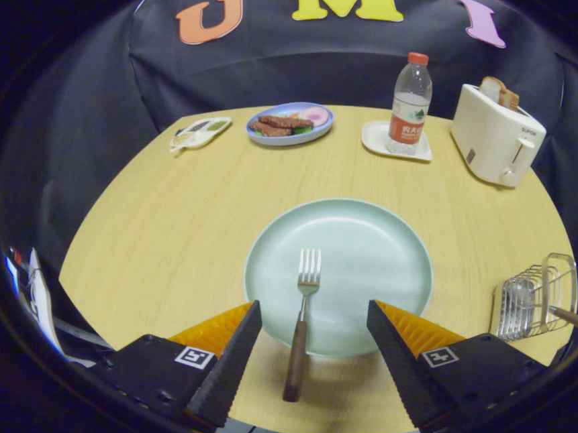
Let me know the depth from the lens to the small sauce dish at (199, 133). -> I'd say 51.9 centimetres.
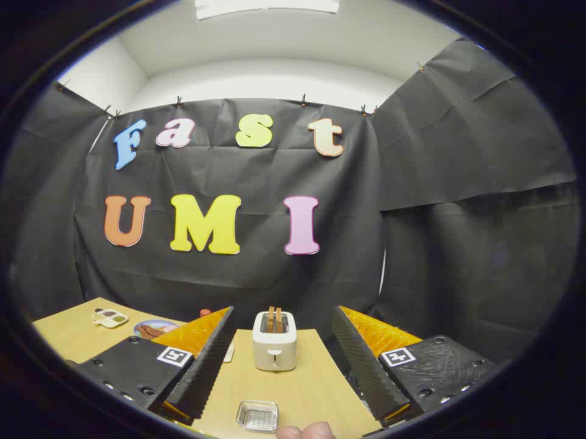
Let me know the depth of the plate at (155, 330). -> I'd say 49.2 centimetres.
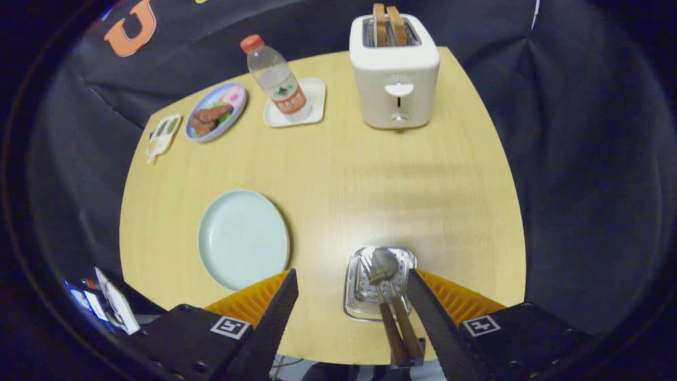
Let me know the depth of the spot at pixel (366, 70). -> I'd say 24.2 centimetres.
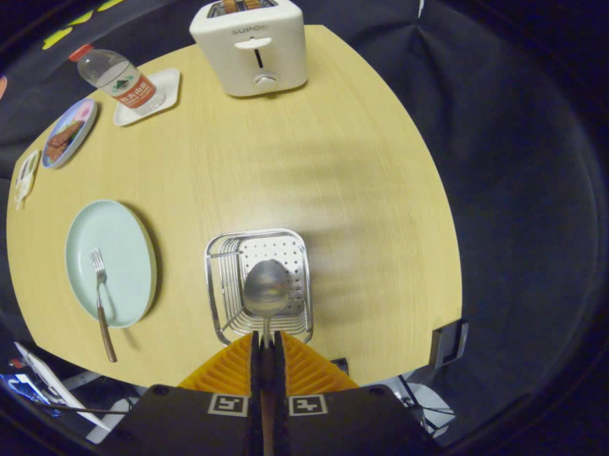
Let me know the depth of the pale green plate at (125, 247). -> I'd say 24.4 centimetres.
